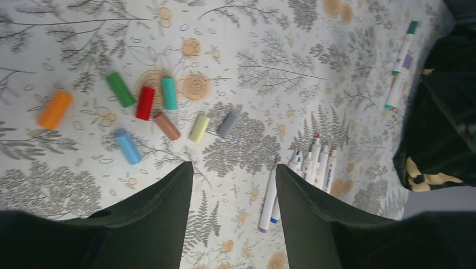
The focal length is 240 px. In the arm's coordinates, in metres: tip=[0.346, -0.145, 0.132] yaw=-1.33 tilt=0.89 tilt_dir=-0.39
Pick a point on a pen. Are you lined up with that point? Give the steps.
Pen: pixel (270, 197)
Where the gripper would land if lowered vertically: (168, 138)
Gap right in the picture ~ 0.144 m
Gap up in the picture ~ -0.103 m
Picture right, in the arm's axes = (cos(yaw), sin(yaw)) = (cos(-1.33), sin(-1.33)) = (0.238, -0.971)
Picture up, in the arm's axes = (-sin(yaw), cos(yaw)) = (0.971, 0.238)
Move = gap right * picture right + gap up * picture up = 0.144 * (0.238, -0.971) + (-0.103) * (0.971, 0.238) = (-0.066, -0.164) m
Goal = tip + move = (0.346, -0.145) + (-0.066, -0.164) = (0.280, -0.309) m
Distance to move = sqrt((-0.066)**2 + (-0.164)**2) = 0.177 m
Lined up (within 0.02 m)? 0.177 >= 0.02, so no
